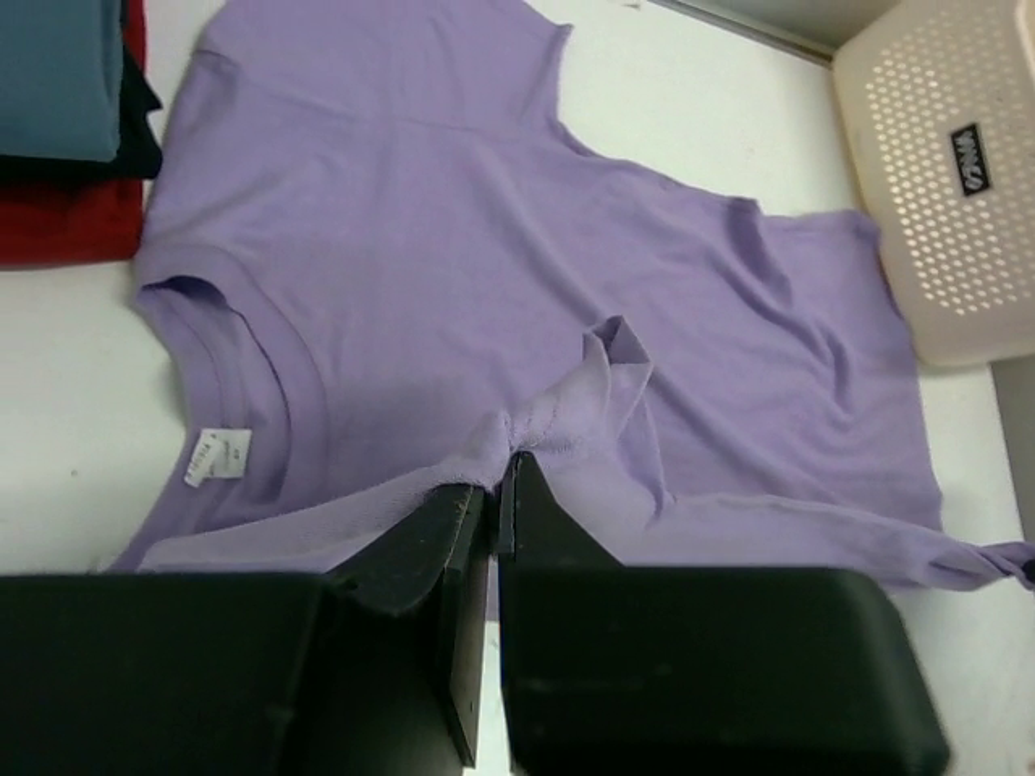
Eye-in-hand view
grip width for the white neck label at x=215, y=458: 2.4 cm
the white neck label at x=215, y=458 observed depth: 30.9 cm
